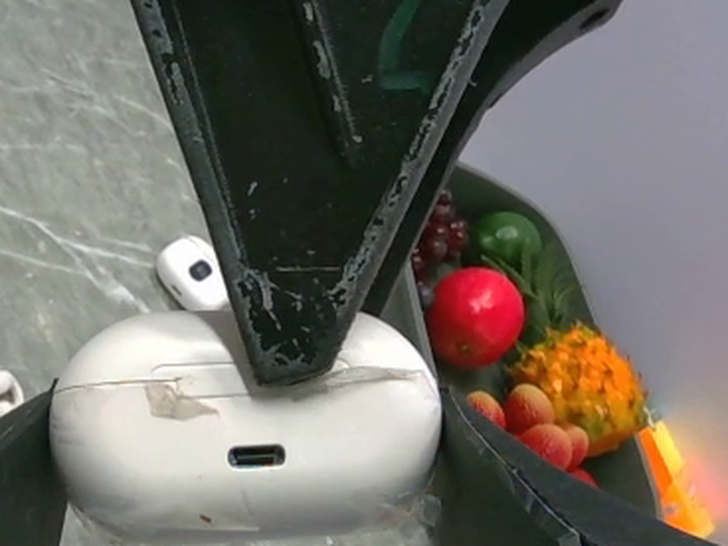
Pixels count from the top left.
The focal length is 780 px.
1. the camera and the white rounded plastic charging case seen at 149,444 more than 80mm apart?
Yep.
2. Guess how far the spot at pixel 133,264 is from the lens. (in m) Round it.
0.50m.
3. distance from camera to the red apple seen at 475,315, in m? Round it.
0.62m.
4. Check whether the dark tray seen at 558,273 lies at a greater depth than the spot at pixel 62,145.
Yep.
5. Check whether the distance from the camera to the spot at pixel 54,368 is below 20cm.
Nope.
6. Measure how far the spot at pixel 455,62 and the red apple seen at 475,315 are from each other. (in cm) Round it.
51cm.
